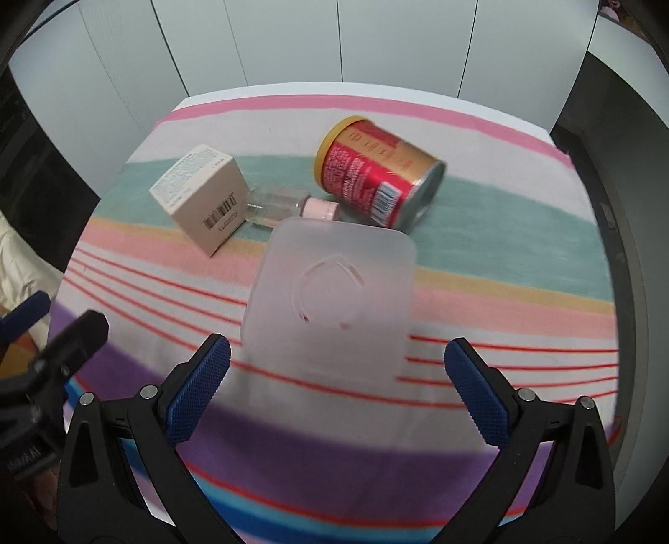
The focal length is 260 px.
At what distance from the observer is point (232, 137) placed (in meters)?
0.23

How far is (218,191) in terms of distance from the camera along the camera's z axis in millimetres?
140

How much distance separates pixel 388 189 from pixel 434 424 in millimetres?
128

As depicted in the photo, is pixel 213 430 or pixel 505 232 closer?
pixel 213 430

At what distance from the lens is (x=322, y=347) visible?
114 mm

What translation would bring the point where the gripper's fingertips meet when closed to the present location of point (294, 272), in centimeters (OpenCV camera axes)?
(-2.2, -3.2, 0.0)

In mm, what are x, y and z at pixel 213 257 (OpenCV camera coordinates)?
(-85, -5, 166)

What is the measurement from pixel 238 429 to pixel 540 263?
23.2 centimetres

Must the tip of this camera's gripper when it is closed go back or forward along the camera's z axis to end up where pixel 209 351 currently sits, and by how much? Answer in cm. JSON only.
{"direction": "back", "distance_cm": 3.8}

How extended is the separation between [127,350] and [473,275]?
25.1 cm

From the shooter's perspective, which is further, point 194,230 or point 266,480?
point 194,230

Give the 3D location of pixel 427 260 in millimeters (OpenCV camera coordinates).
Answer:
(57, -2, 156)

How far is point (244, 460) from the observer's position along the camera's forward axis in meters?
0.11

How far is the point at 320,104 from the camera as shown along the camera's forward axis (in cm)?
24.1

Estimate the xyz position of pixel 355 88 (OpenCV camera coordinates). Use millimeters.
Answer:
(23, -209, 256)

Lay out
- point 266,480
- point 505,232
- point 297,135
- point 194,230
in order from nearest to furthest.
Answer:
point 266,480 < point 194,230 < point 505,232 < point 297,135

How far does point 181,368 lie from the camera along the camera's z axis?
0.08m

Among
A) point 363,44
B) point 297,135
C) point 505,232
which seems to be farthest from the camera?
point 363,44

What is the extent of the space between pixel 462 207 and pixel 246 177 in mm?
172

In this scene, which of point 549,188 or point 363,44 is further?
point 363,44

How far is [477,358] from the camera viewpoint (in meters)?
0.08

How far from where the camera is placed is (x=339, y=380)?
0.13 m

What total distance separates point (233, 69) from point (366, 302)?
1299 mm

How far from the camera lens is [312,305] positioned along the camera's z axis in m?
0.12

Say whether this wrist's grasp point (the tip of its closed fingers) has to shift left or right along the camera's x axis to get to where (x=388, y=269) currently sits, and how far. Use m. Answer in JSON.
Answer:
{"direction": "right", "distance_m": 0.025}

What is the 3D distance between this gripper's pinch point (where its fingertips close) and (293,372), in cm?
3.4

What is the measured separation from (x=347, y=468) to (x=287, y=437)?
0.122 feet
